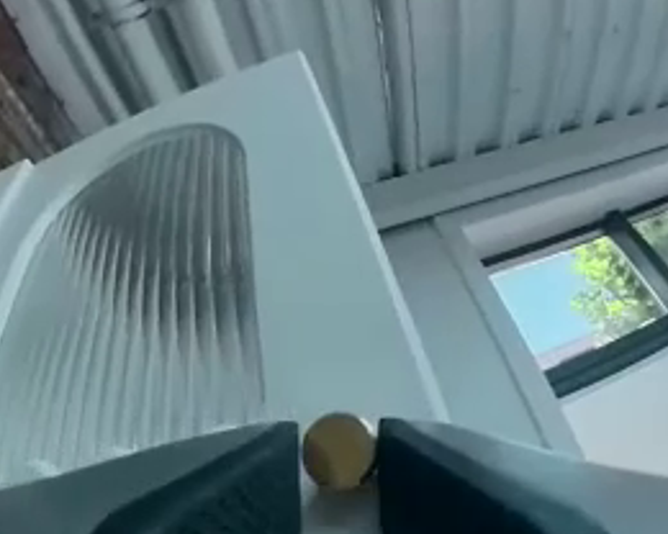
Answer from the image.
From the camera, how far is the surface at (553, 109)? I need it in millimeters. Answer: About 1698 mm.
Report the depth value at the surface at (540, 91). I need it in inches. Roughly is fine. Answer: About 63 in.
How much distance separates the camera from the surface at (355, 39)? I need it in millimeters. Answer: About 1294 mm.
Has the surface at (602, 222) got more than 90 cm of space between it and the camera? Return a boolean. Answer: True
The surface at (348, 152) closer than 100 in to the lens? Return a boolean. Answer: True
